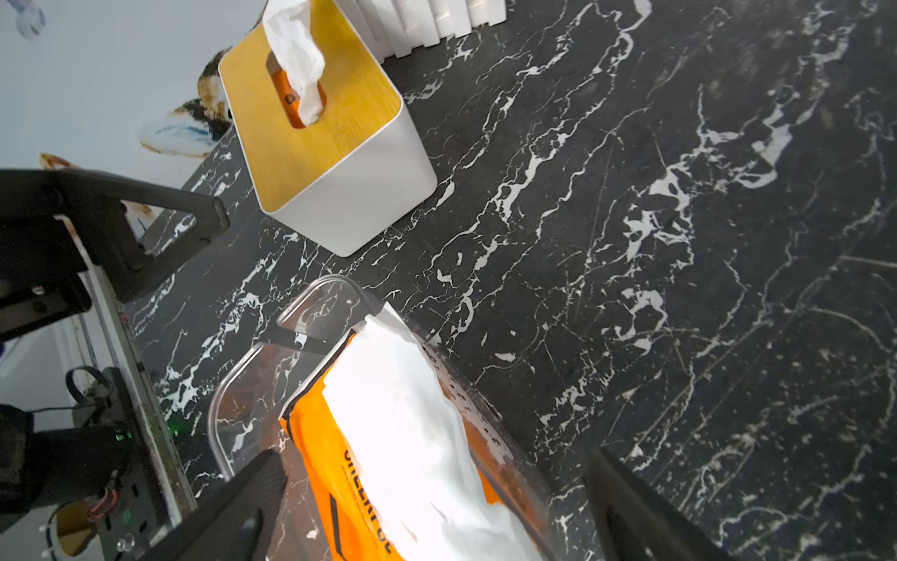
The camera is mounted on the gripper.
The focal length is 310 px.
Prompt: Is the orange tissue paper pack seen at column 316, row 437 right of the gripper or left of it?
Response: Hmm, left.

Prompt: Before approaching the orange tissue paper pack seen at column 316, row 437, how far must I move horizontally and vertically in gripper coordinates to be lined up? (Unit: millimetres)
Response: Shift 73 mm left and 73 mm down.

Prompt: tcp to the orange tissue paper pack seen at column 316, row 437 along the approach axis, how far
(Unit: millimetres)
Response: 67 mm along the approach axis.

